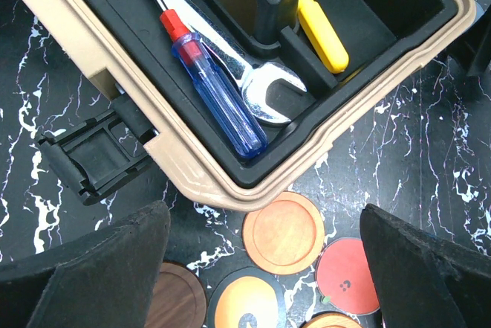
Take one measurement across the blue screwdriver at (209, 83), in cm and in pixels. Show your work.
Actual span ≈ 2.2 cm
Edge pixels: (198, 91), (224, 74)
Apparent span = √((224 − 198)² + (91 − 74)²) = 31 px
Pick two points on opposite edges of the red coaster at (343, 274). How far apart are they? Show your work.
Actual span ≈ 8.1 cm
Edge pixels: (333, 241), (354, 314)
Apparent span = √((354 − 333)² + (314 − 241)²) = 76 px
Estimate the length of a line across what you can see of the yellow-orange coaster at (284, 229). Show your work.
Actual span ≈ 8.9 cm
Edge pixels: (250, 257), (320, 214)
Apparent span = √((320 − 250)² + (257 − 214)²) = 82 px
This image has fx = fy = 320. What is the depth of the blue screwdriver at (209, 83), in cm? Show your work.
Distance = focal length × actual span / apparent span = 320 × 2.2 / 31 = 22.7 cm
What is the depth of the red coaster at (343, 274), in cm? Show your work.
Distance = focal length × actual span / apparent span = 320 × 8.1 / 76 = 34.1 cm
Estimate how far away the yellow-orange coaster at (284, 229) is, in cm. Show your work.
Distance = focal length × actual span / apparent span = 320 × 8.9 / 82 = 34.7 cm
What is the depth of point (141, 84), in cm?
17.9
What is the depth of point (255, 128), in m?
0.22
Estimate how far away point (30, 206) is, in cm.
32.1
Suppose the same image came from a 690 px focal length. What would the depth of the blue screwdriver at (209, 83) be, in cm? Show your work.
Distance = focal length × actual span / apparent span = 690 × 2.2 / 31 = 49.0 cm
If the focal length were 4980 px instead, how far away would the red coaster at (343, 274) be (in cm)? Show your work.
Distance = focal length × actual span / apparent span = 4980 × 8.1 / 76 = 530.8 cm
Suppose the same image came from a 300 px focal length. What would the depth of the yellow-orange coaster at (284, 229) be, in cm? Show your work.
Distance = focal length × actual span / apparent span = 300 × 8.9 / 82 = 32.6 cm
